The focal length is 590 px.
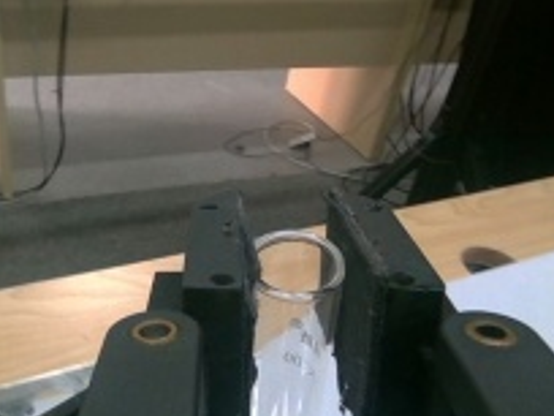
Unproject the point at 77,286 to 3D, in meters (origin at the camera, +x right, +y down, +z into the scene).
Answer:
(-0.125, 0.049, 0.355)

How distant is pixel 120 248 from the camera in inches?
55.85

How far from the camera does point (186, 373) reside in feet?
0.213

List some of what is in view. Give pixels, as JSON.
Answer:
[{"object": "clear glass test tube", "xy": [289, 384]}]

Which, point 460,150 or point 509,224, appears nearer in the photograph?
point 509,224

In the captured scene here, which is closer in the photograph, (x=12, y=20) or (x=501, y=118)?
(x=12, y=20)

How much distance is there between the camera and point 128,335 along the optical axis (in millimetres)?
71

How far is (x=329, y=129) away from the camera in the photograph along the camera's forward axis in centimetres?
217.4

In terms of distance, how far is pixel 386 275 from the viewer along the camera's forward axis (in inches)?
3.23

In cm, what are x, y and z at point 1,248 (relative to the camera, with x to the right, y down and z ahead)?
(-65.4, 9.6, 133.5)

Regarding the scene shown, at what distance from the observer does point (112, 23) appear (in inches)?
54.35

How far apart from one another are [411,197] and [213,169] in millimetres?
591

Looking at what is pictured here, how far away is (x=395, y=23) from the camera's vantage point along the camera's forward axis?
70.70 inches

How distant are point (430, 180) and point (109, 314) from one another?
137.7cm

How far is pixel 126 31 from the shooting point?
1.410 meters

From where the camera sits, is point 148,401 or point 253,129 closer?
point 148,401

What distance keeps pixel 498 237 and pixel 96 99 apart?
1830 millimetres

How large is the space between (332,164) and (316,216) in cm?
31.2
